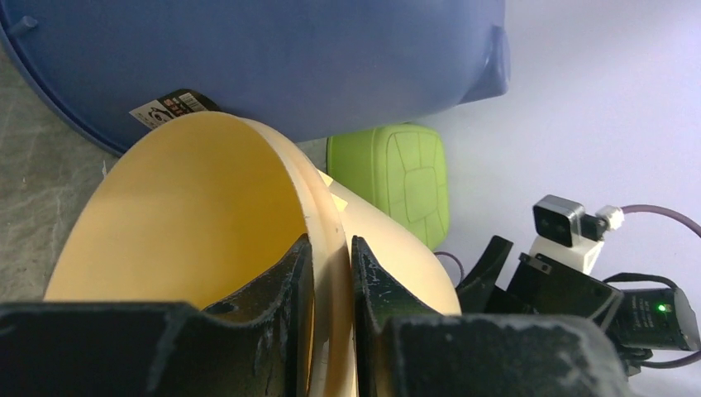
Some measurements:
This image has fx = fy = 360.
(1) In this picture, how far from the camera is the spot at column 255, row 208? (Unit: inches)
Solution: approx. 9.0 inches
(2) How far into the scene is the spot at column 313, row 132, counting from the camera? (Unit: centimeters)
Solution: approx. 23.5 centimeters
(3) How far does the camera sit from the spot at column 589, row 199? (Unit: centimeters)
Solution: approx. 66.7 centimeters
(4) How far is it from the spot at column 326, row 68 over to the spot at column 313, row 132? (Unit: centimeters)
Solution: approx. 6.5 centimeters
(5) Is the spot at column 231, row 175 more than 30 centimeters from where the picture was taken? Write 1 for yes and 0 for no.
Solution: 0
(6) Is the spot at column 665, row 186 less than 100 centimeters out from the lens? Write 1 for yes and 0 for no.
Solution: 1
